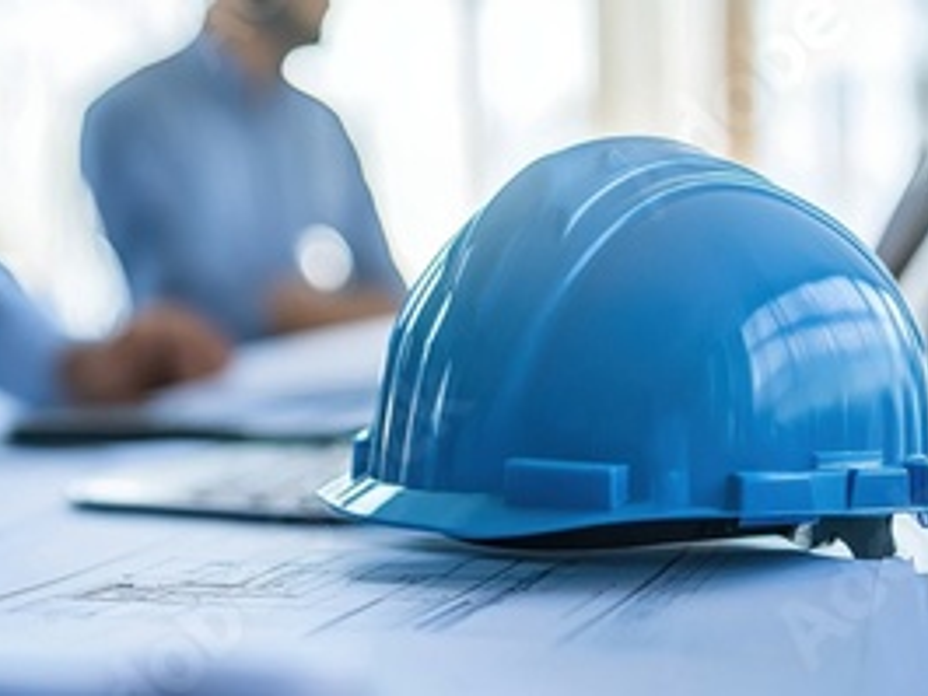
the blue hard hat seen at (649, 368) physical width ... 0.24 m
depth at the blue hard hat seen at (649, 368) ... 1.23 m
